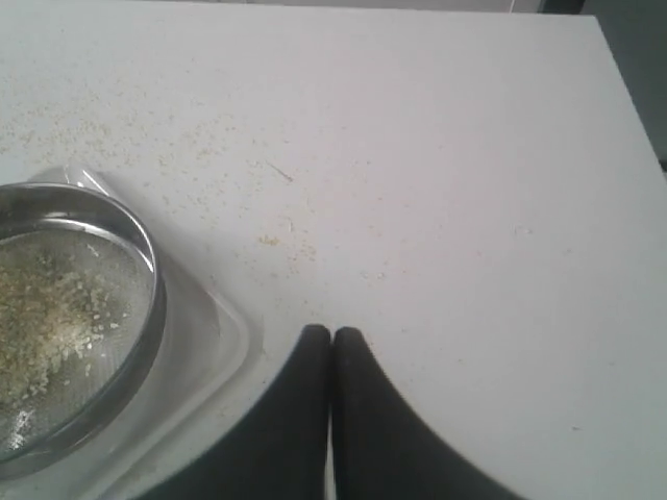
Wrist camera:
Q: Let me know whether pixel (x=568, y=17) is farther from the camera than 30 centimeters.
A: yes
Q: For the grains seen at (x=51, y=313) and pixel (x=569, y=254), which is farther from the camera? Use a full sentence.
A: Seen from the camera, of the grains seen at (x=51, y=313) and pixel (x=569, y=254) the further one is pixel (x=569, y=254).
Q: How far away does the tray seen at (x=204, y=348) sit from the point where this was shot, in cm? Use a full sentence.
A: The estimated depth of the tray seen at (x=204, y=348) from the camera is 35.5 centimeters.
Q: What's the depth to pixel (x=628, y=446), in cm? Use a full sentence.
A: Pixel (x=628, y=446) sits 32.7 centimeters from the camera.
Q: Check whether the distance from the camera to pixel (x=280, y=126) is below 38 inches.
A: yes
